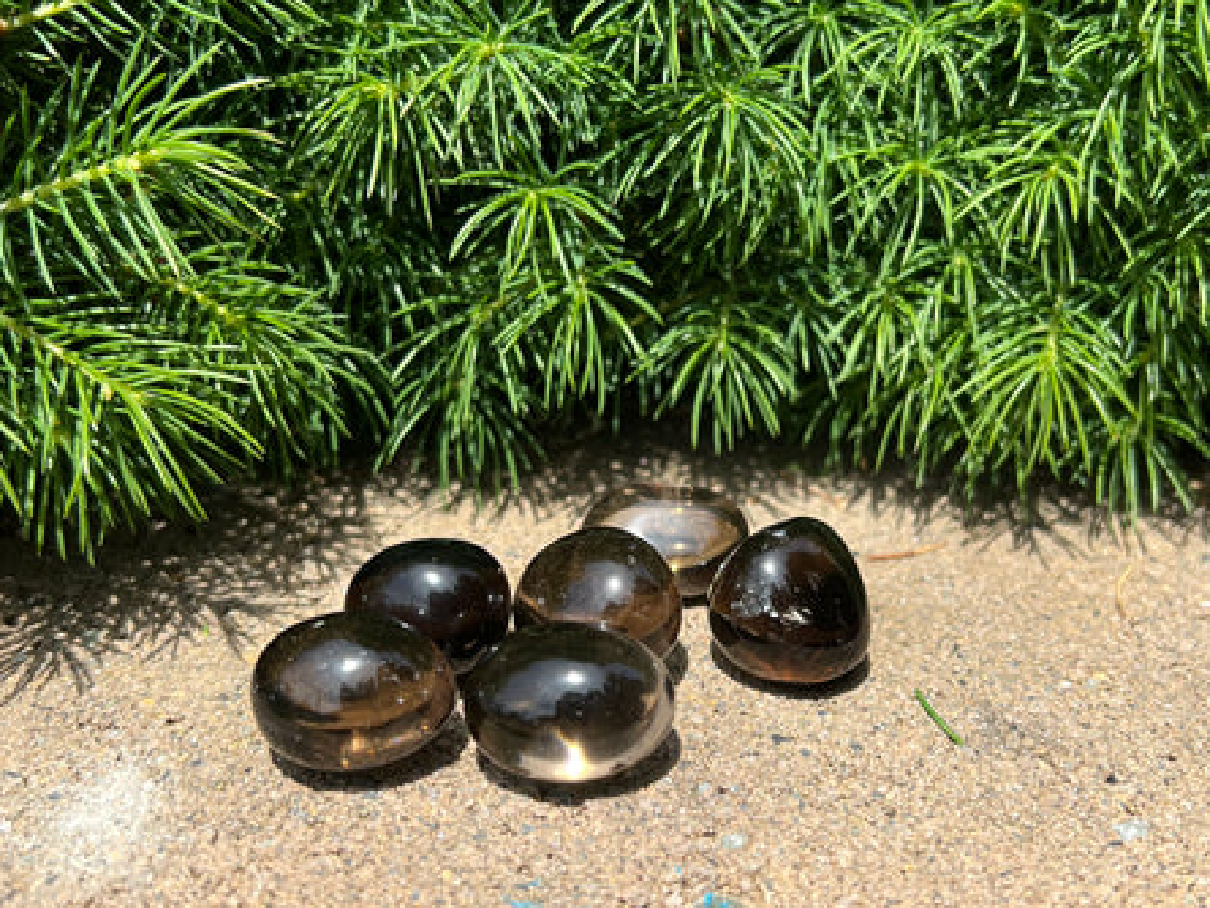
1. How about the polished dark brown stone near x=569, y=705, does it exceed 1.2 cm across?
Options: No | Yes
Yes
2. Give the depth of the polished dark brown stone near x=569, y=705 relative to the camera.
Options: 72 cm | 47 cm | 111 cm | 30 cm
30 cm
